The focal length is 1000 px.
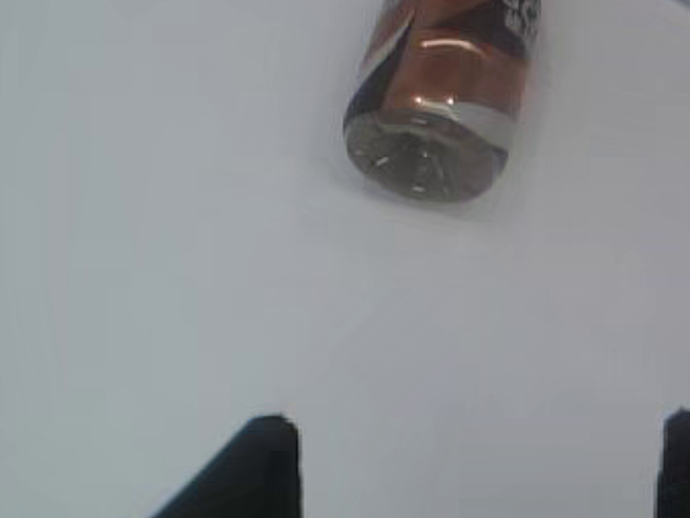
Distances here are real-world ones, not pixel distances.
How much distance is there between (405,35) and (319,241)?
0.081 metres

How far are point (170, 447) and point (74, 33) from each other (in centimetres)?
17.1

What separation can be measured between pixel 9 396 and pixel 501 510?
165 millimetres

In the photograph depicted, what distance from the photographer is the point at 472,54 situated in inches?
12.98

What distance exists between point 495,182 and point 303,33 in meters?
0.100

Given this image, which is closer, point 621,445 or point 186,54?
point 621,445

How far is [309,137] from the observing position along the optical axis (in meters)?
0.384

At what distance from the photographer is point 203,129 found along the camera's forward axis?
0.387 metres

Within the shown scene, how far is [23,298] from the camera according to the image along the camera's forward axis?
362 millimetres

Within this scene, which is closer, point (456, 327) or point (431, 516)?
point (431, 516)

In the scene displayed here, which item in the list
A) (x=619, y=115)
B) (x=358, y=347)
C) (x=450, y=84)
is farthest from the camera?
(x=619, y=115)

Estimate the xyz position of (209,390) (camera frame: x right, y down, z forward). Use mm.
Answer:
(-45, 44, 346)

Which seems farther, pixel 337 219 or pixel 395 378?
pixel 337 219

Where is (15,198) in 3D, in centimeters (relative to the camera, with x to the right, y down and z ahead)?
(-11.7, -2.2, 37.8)

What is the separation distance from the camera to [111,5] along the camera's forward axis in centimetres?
41.2

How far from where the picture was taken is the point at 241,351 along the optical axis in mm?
351

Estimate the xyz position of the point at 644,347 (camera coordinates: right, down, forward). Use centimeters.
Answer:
(10.5, 3.1, 34.5)

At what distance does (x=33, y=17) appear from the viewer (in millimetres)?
410

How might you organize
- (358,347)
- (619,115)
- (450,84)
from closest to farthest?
(450,84) < (358,347) < (619,115)

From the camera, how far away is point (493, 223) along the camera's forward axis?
1.201 feet

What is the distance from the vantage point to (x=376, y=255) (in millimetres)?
363

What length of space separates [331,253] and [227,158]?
5.6cm

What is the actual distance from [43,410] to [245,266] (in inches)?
3.16
